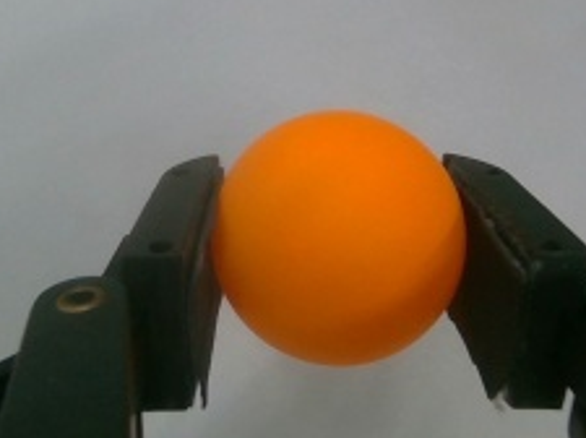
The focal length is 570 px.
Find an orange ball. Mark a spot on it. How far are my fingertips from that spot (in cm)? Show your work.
Where the fingertips would meet: at (324, 204), depth ≈ 11.4 cm
Orange ball: at (339, 225), depth ≈ 7.0 cm
Ahead = object depth − fingertip depth = 7.0 − 11.4 = -4.4 cm
Right of the fingertips ≈ -0.2 cm
Down from the fingertips ≈ 0.0 cm
Total distance = √(ahead² + right² + down²) = √((-4.4)² + (-0.2)² + 0.0²) = 4.4 cm
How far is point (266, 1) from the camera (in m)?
0.272
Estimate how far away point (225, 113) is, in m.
0.233
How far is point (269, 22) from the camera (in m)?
0.266
